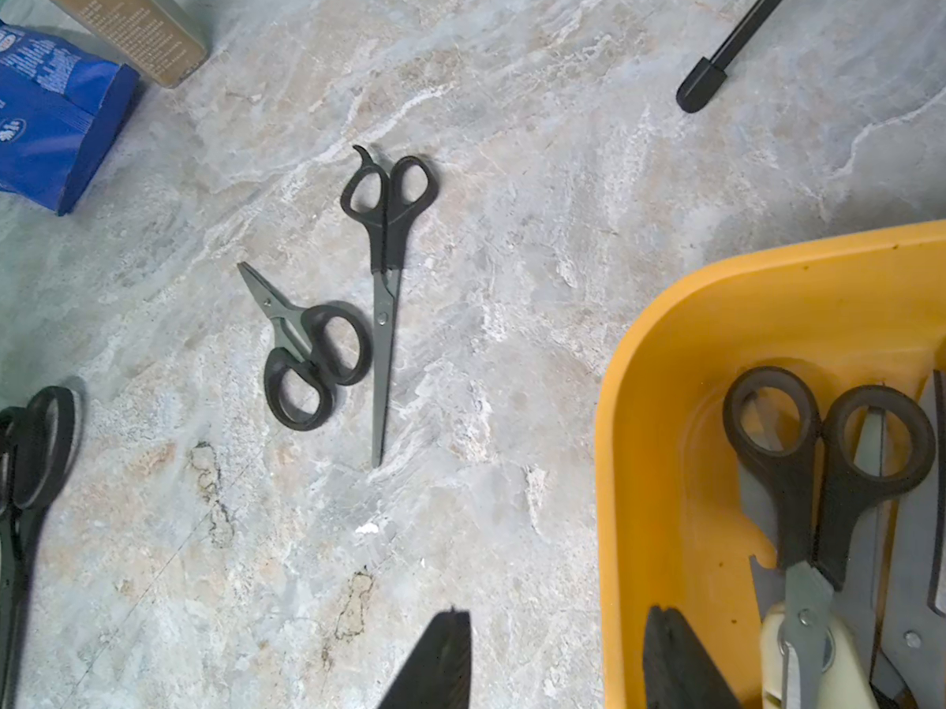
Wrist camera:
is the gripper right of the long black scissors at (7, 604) yes
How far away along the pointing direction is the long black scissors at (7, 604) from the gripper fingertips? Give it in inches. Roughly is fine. 5 inches
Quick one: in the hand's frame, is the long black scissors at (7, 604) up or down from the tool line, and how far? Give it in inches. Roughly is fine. 6 inches down
